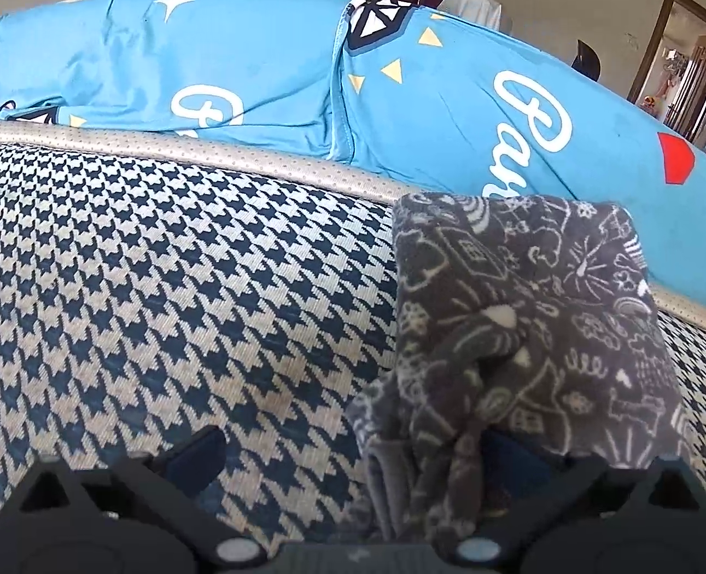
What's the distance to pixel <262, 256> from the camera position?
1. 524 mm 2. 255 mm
2
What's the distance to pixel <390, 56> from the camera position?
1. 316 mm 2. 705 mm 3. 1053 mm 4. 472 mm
1
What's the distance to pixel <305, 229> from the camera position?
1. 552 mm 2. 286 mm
2
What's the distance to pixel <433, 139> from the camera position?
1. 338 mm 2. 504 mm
1
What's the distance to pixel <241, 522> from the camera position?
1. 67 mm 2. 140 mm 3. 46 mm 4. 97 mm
2
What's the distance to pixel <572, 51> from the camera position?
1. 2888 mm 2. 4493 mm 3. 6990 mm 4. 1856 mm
1
